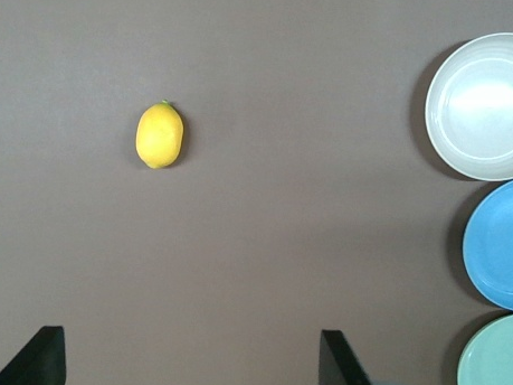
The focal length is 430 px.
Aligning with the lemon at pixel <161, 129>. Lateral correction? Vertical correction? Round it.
Adjust 7cm left and 10cm up.
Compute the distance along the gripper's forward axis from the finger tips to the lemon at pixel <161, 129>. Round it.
Roughly 42cm ahead of the tips.
